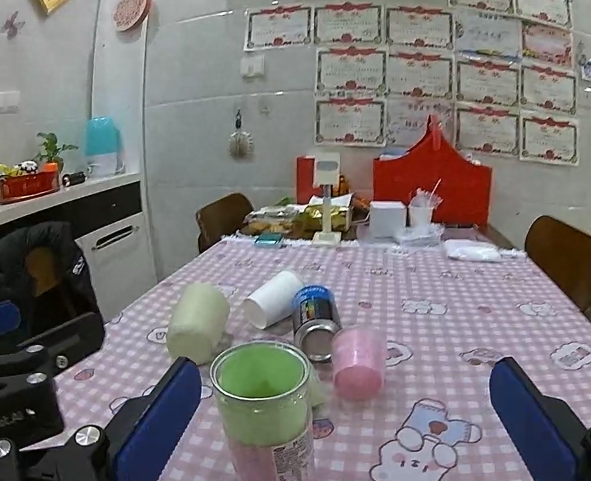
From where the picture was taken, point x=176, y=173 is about 159.2 cm away.
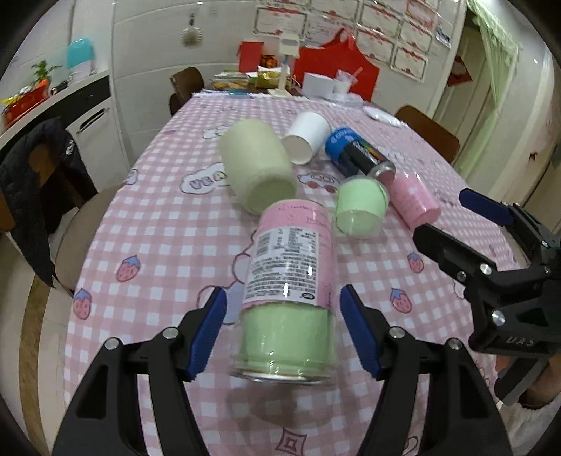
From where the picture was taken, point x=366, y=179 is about 22.3 cm away.
